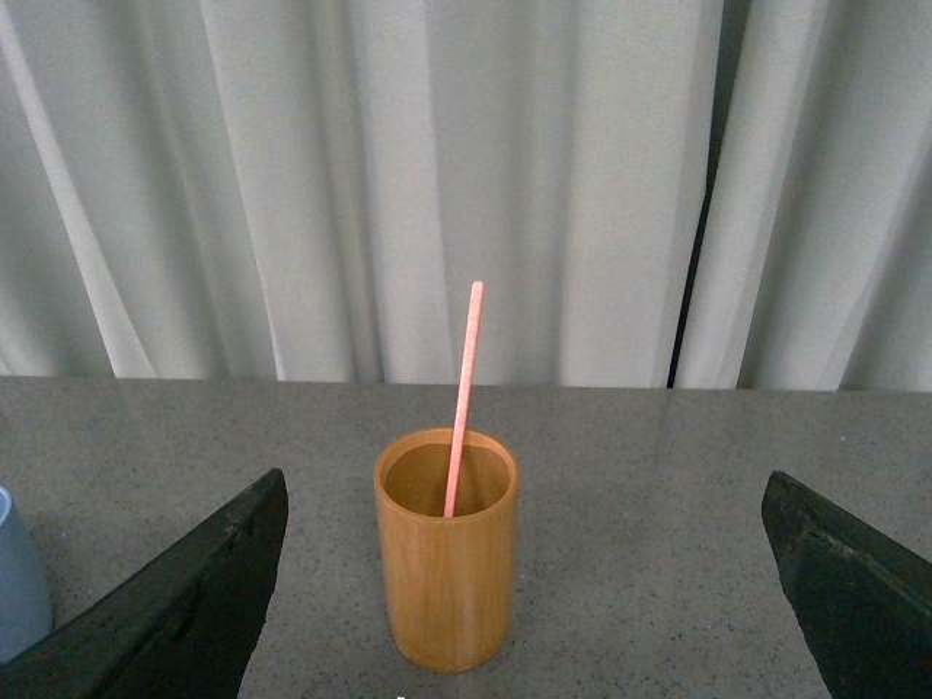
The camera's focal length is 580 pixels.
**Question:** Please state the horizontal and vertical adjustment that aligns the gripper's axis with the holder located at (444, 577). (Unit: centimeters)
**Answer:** 2.0 centimetres left / 18.8 centimetres down.

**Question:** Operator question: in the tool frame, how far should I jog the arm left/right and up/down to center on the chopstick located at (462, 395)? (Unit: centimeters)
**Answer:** 1.2 centimetres left / 12.6 centimetres down.

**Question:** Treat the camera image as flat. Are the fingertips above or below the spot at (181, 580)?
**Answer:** Above.

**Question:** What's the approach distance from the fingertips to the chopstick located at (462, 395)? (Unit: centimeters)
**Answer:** Approx. 21.6 centimetres.

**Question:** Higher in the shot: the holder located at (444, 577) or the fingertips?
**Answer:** The fingertips.

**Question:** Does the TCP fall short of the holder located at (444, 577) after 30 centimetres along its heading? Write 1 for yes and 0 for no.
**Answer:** 0

